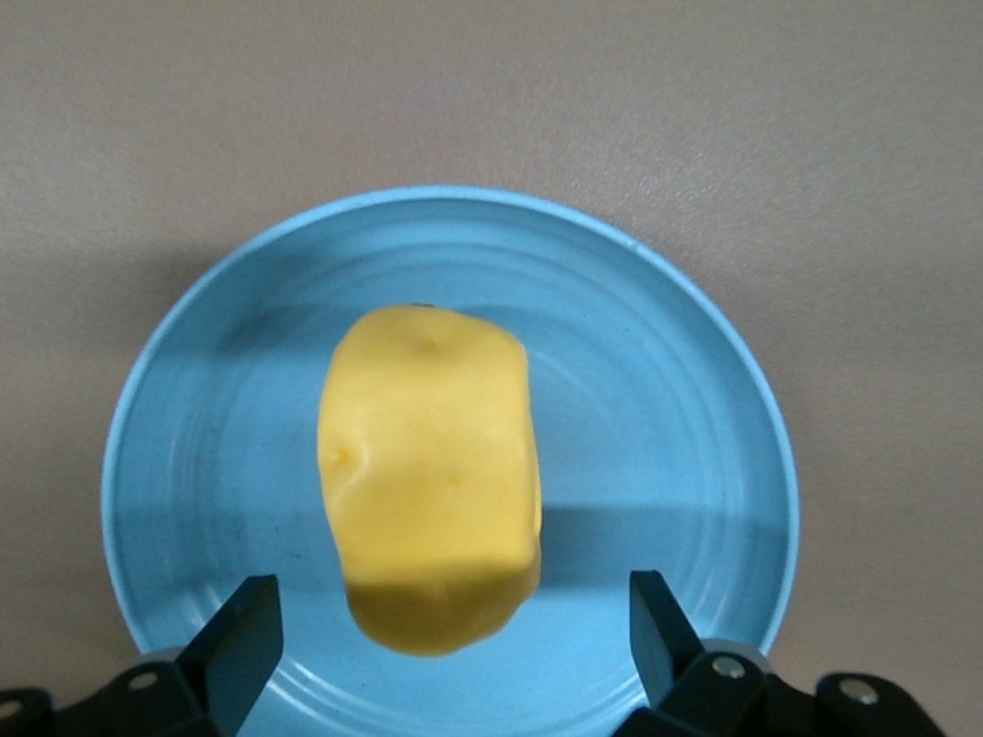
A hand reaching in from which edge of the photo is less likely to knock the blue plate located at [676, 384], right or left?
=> left
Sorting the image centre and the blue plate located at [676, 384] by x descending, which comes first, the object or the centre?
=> the object
